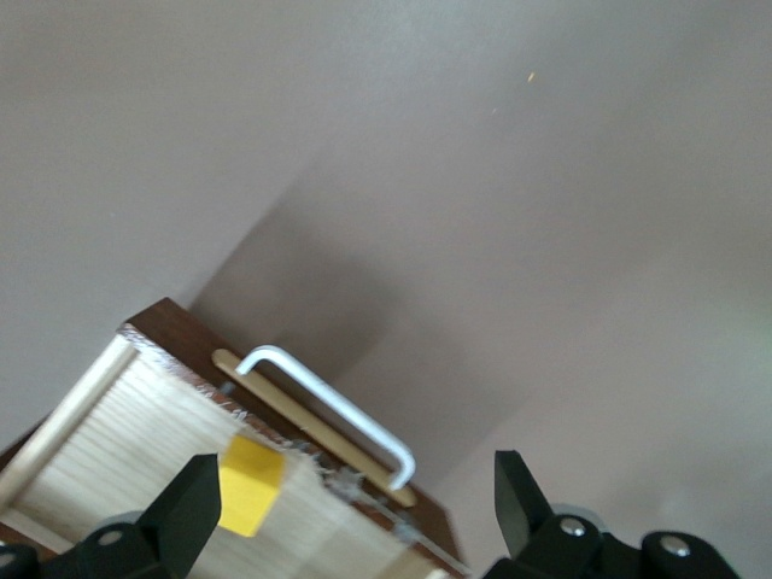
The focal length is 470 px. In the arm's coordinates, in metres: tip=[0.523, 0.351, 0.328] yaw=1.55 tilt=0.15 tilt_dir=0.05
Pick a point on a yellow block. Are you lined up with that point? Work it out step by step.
Yellow block: at (250, 484)
Going straight down, the gripper lands at: (371, 264)
Offset right in the image ≈ -0.091 m
Offset up in the image ≈ -0.132 m
Image right, in the arm's axes = (cos(yaw), sin(yaw)) = (cos(1.55), sin(1.55)) = (0.021, 1.000)
Image up, in the arm's axes = (-sin(yaw), cos(yaw)) = (-1.000, 0.021)
Move = offset right · image right + offset up · image up = -0.091 · (0.021, 1.000) + (-0.132) · (-1.000, 0.021) = (0.130, -0.094) m
New position = tip + move = (0.523, 0.351) + (0.130, -0.094) = (0.653, 0.257) m
Distance to move = √(0.130² + (-0.094)²) = 0.160 m
Lined up (within 0.02 m)? 0.160 ≥ 0.02, so no
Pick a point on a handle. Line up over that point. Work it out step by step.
Handle: at (337, 399)
Going straight down, the gripper lands at: (371, 264)
Offset right in the image ≈ -0.026 m
Offset up in the image ≈ -0.078 m
Image right, in the arm's axes = (cos(yaw), sin(yaw)) = (cos(1.55), sin(1.55)) = (0.021, 1.000)
Image up, in the arm's axes = (-sin(yaw), cos(yaw)) = (-1.000, 0.021)
Move = offset right · image right + offset up · image up = -0.026 · (0.021, 1.000) + (-0.078) · (-1.000, 0.021) = (0.077, -0.028) m
New position = tip + move = (0.523, 0.351) + (0.077, -0.028) = (0.600, 0.323) m
Distance to move = √(0.077² + (-0.028)²) = 0.082 m
Already lined up (within 0.02 m)? 0.082 ≥ 0.02, so no
